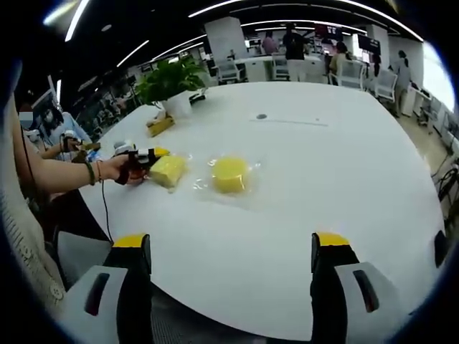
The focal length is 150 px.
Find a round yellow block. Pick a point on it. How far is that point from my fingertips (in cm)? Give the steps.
Where the fingertips would meet: at (243, 231), depth ≈ 12.8 cm
Round yellow block: at (230, 171), depth ≈ 31.9 cm
Forward = object depth − fingertip depth = 31.9 − 12.8 = 19.1 cm
Right of the fingertips ≈ -1.2 cm
Down from the fingertips ≈ -5.1 cm
Total distance = √(forward² + right² + down²) = √(19.1² + (-1.2)² + (-5.1)²) = 19.8 cm
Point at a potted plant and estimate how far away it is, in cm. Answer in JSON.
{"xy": [166, 85], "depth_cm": 55.4}
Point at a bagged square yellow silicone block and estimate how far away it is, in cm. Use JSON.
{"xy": [168, 170], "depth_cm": 37.2}
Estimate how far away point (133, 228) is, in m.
0.308
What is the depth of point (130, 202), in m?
0.377
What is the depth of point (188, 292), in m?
0.189
